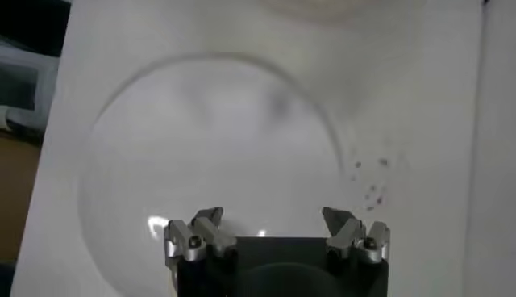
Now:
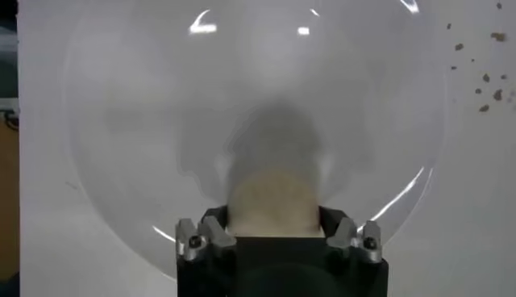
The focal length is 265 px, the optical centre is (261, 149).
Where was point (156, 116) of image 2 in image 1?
[142, 184]
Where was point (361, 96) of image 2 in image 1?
[288, 190]
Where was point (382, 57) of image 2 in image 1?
[305, 166]
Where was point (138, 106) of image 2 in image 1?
[130, 175]
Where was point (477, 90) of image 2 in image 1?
[366, 196]
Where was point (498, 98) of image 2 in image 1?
[379, 202]
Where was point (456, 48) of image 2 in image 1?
[356, 166]
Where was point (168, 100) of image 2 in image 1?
[152, 174]
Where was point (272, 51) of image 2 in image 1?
[232, 150]
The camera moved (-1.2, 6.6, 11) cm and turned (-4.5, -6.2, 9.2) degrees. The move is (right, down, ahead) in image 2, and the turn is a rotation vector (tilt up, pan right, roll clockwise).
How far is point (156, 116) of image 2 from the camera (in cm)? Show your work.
Match in image 1: (142, 184)
Lens distortion: small
Corrected for the turn = (142, 184) rotated by (4.5, 6.2, -9.2) degrees = (181, 177)
Shift in y = 177 − 116 = 61 px
Pixels from centre = 177 − 149 = 28 px
Depth = (focal length × move down − pixels from centre × move ahead) ÷ shift = (265 × 6.6 − 28 × 11) ÷ 61 = (1749 − 308) ÷ 61 = 1441 ÷ 61 = 23.6 cm
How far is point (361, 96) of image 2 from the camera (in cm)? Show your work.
Match in image 1: (288, 190)
Lens distortion: small
Corrected for the turn = (288, 190) rotated by (4.5, 6.2, -9.2) degrees = (322, 162)
Shift in y = 162 − 96 = 66 px
Pixels from centre = 162 − 149 = 13 px
Depth = (focal length × move down − pixels from centre × move ahead) ÷ shift = (265 × 6.6 − 13 × 11) ÷ 66 = (1749 − 143) ÷ 66 = 1606 ÷ 66 = 24.3 cm
